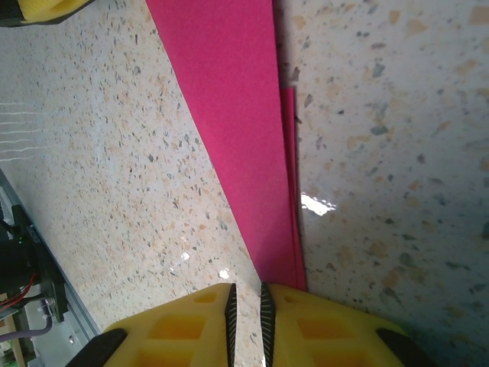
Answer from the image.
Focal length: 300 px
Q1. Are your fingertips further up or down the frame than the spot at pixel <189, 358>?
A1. In the frame, the fingertips appear further up.

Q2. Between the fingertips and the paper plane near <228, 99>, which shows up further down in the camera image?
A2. The fingertips are further down in the camera image.

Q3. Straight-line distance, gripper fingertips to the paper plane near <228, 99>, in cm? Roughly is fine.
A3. About 6 cm straight-line.

